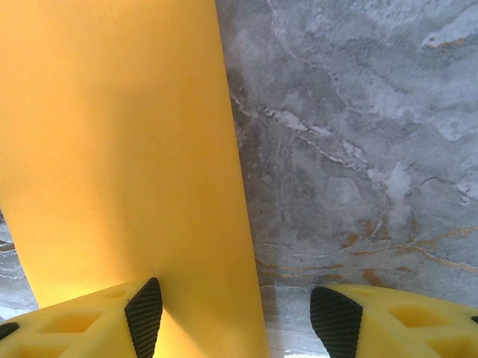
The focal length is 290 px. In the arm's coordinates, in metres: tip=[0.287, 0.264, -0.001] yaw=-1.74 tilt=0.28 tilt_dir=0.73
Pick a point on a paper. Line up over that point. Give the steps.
Paper: pixel (120, 149)
Where the gripper would land: (243, 289)
Gap right in the image: about -0.033 m
Gap up in the image: about 0.046 m
Image right, in the arm's axes = (cos(yaw), sin(yaw)) = (cos(-1.74), sin(-1.74)) = (-0.168, -0.986)
Image up, in the arm's axes = (-sin(yaw), cos(yaw)) = (0.986, -0.168)
Move = gap right * image right + gap up * image up = -0.033 * (-0.168, -0.986) + 0.046 * (0.986, -0.168) = (0.051, 0.025) m
Goal = tip + move = (0.287, 0.264) + (0.051, 0.025) = (0.338, 0.289) m
Distance to move = sqrt(0.051^2 + 0.025^2) = 0.057 m
Already lined up (within 0.02 m)? 0.057 >= 0.02, so no
